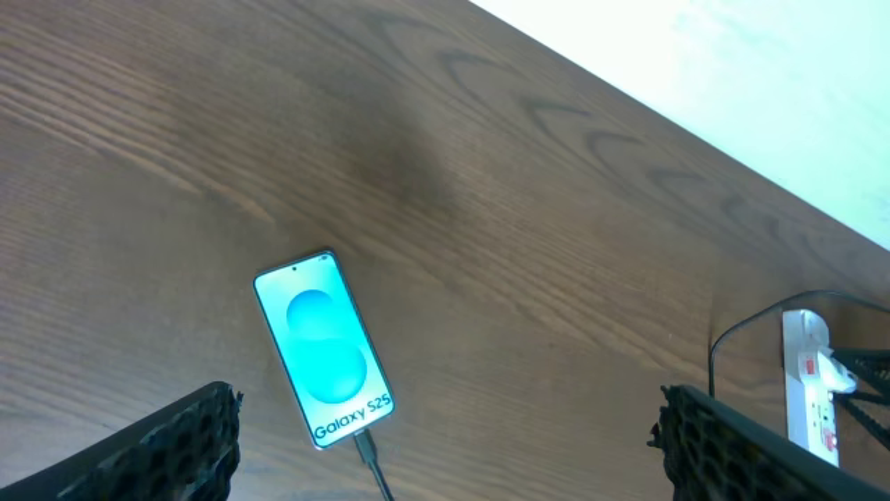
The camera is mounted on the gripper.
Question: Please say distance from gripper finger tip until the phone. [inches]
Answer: around 11.5 inches

